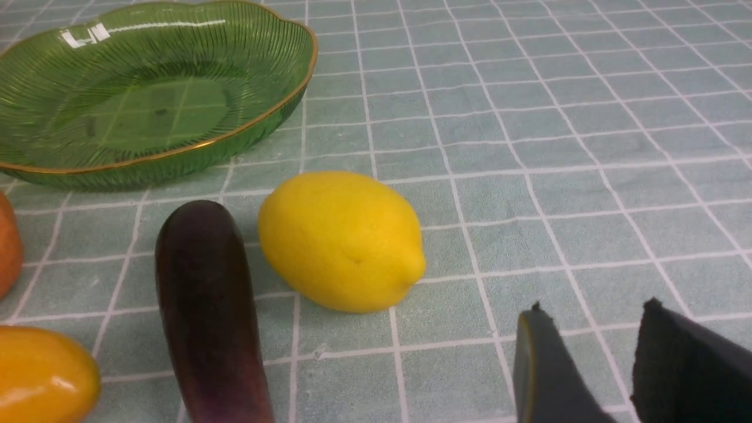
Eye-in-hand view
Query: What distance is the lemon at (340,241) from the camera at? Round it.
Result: 23 centimeters
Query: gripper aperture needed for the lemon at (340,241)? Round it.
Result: 8 centimeters
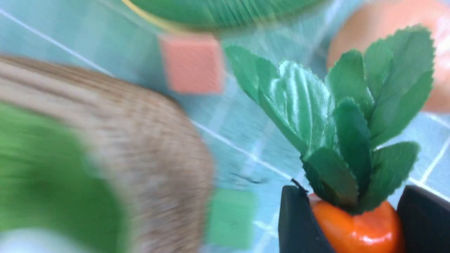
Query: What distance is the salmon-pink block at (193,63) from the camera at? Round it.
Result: 21 centimeters
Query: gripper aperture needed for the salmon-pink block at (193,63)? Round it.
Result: 4 centimeters
